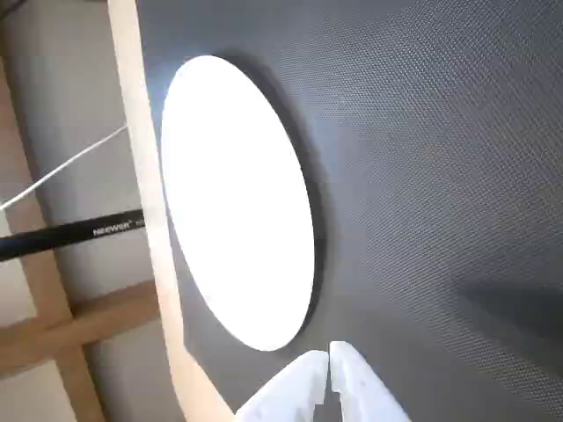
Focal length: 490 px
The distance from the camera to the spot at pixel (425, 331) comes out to 6.2 in.
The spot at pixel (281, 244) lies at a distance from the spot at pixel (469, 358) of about 3.6 in.
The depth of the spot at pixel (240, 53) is 7.4 in.
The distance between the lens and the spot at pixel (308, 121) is 6.7 in.
